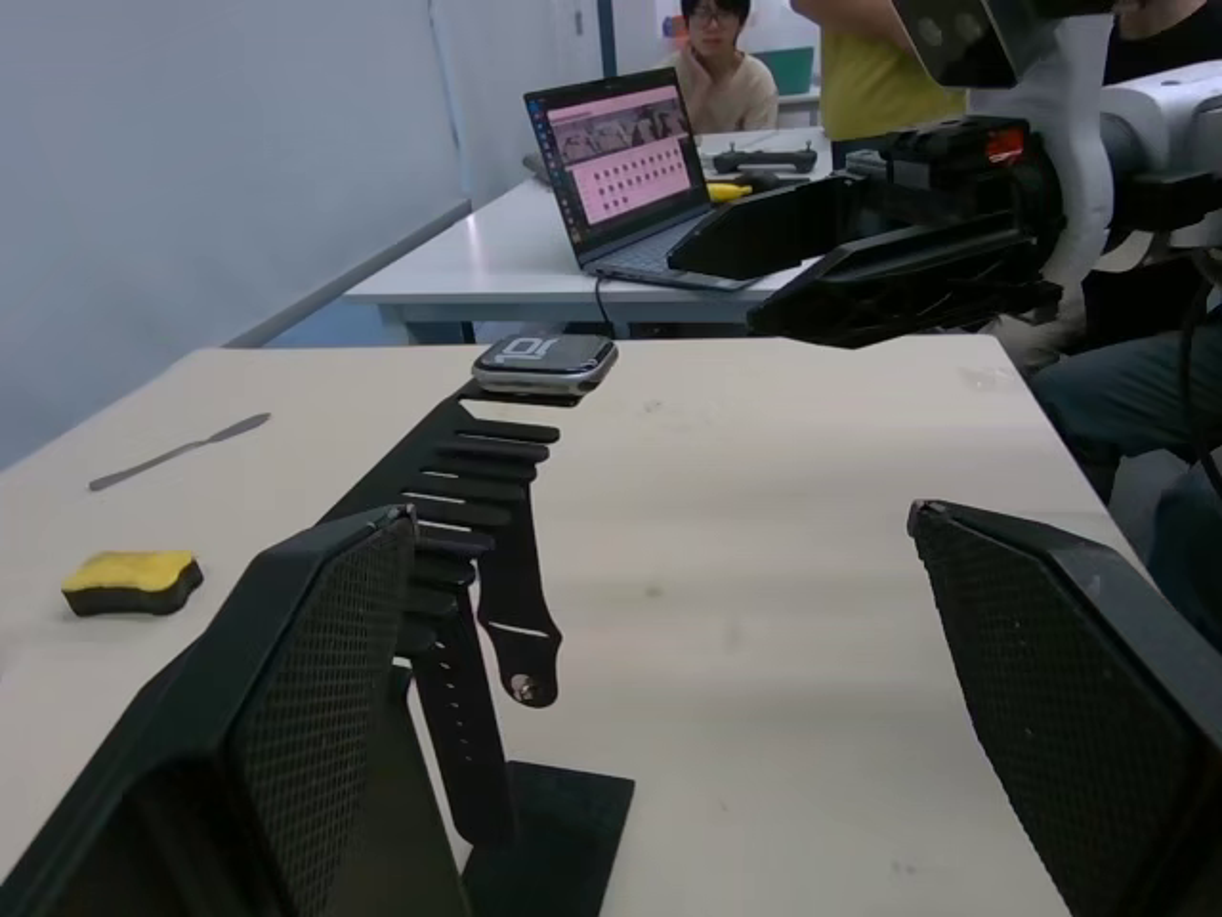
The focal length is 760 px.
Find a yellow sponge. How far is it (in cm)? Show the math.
Location: (117, 581)
Edge pixels: (131, 552), (132, 613)
Size in pixels = √((132 − 131)² + (613 − 552)²) = 61 px
Actual size ≈ 3.6 cm
Depth = focal length × actual size ÷ size in pixels = 760 × 3.6 ÷ 61 = 44.9 cm
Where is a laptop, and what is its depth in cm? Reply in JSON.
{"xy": [617, 144], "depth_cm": 101.4}
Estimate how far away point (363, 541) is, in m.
0.09
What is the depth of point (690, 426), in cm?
55.8
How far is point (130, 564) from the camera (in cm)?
42.7
